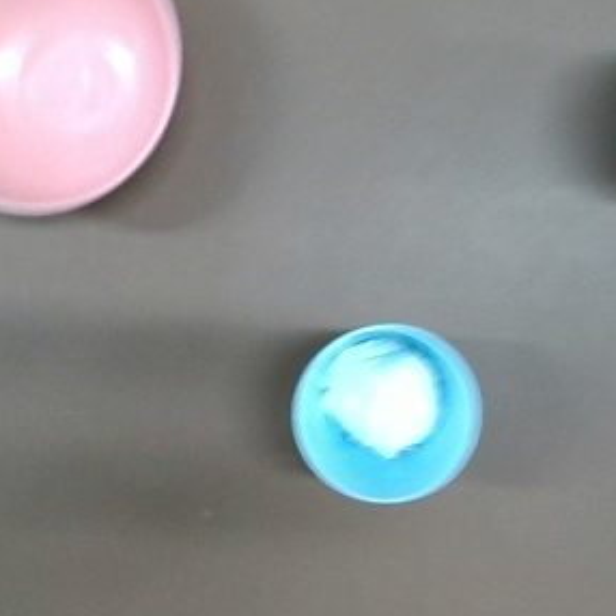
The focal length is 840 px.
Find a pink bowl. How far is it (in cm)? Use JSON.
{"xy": [33, 29], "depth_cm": 40.4}
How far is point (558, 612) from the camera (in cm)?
43.9
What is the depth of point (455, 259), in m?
0.426
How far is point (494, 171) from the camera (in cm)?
42.1
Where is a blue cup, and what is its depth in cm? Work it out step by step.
Location: (388, 399)
Edges: (294, 413), (481, 413)
Size in the image = 481 − 294 = 187 px
True size ≈ 8.5 cm
Distance = focal length × true size / size in the image = 840 × 8.5 / 187 = 38.2 cm
